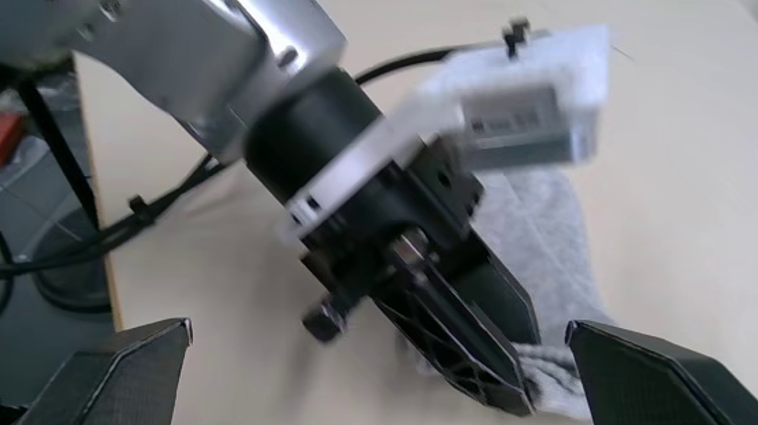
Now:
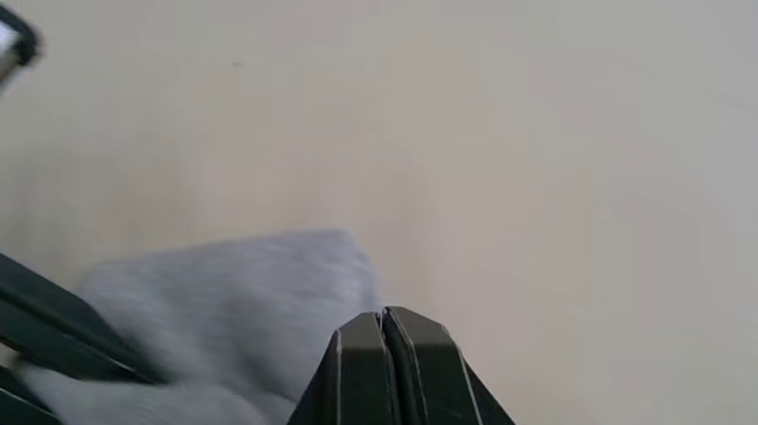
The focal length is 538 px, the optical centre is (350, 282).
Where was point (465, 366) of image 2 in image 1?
on the gripper
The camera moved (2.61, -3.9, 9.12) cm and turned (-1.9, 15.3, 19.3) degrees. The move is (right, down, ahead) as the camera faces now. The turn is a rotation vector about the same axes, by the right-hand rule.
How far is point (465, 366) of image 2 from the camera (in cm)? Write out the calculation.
In image 1: it moves with the camera, so can't triangulate
Depth ≈ 7.3 cm
